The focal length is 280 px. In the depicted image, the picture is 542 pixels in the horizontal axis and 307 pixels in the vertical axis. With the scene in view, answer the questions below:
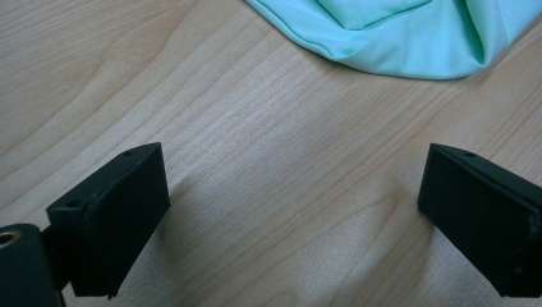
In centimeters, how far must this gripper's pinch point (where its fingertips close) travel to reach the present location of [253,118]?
2.3

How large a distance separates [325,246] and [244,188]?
0.034 metres

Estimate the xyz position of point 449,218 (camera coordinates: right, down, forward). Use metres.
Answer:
(0.050, 0.018, 0.077)

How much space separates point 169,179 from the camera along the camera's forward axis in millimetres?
102

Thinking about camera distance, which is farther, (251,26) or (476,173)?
(251,26)

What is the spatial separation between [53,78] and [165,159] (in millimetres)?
68

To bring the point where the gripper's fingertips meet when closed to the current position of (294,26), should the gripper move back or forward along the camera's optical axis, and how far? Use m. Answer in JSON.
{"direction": "forward", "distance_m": 0.020}

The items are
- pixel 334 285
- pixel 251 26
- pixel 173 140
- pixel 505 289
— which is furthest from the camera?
pixel 251 26

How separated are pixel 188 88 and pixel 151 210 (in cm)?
6.0

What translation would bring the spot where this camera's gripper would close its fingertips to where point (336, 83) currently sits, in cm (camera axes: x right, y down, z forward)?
(1.8, -3.2, 0.8)

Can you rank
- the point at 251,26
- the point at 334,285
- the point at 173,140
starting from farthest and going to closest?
the point at 251,26
the point at 173,140
the point at 334,285

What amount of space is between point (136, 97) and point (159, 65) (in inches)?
0.73

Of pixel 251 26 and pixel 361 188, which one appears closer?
pixel 361 188

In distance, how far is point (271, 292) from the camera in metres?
0.086

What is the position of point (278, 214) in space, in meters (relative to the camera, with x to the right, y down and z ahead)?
(0.002, 0.021, 0.096)

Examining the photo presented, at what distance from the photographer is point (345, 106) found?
0.376 ft

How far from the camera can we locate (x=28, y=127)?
0.111 metres

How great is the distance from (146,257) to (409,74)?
4.90 inches

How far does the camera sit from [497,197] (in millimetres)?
62

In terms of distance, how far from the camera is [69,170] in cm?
10.3

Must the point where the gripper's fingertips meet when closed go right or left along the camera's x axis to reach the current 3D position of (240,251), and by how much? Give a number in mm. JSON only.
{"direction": "left", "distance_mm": 20}

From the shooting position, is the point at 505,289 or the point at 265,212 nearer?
the point at 505,289

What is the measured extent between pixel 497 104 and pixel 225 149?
0.114 m

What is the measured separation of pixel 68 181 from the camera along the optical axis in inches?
3.98

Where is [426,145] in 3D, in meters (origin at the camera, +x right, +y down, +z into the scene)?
(0.060, -0.003, 0.107)

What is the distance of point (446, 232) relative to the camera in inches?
3.10

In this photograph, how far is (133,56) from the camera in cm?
12.6
